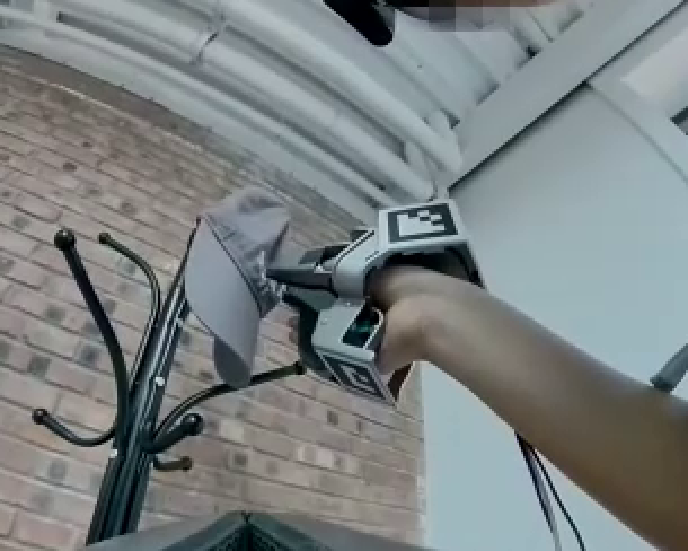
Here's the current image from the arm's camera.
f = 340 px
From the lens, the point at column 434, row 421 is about 115.5 cm away.
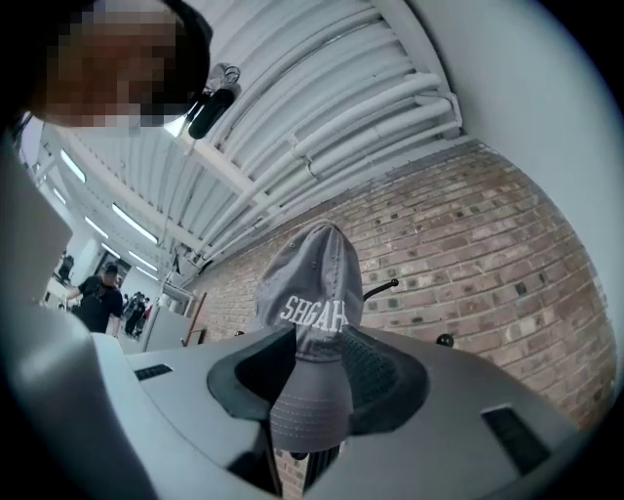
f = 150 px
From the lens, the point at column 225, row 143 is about 111.9 cm away.
